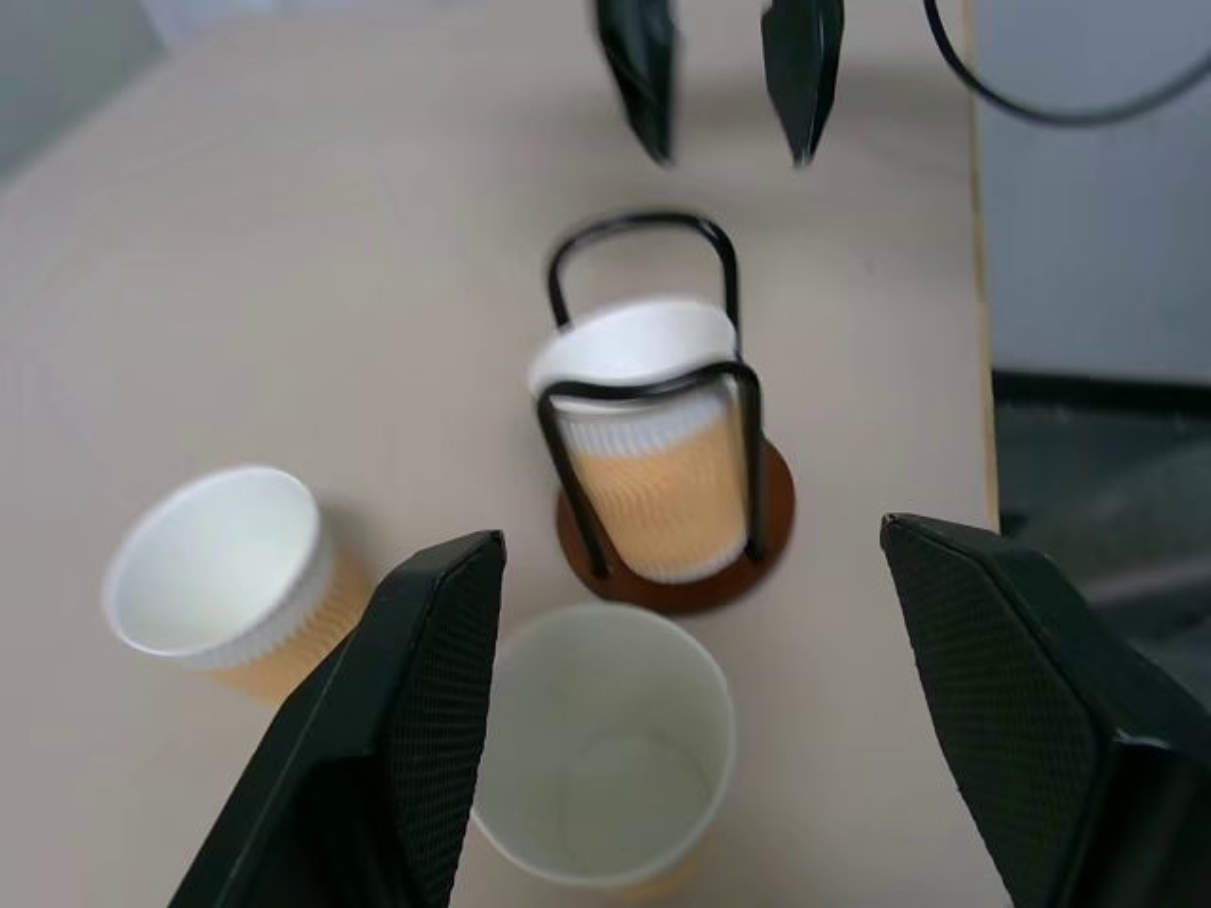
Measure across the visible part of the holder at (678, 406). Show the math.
Physical size ≈ 6.9 cm
Edges: (545, 441), (760, 386)
Size in the image = √((760 - 545)² + (441 - 386)²) = 222 px
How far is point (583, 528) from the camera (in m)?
0.263
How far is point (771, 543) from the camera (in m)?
0.292
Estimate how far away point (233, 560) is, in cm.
26.4
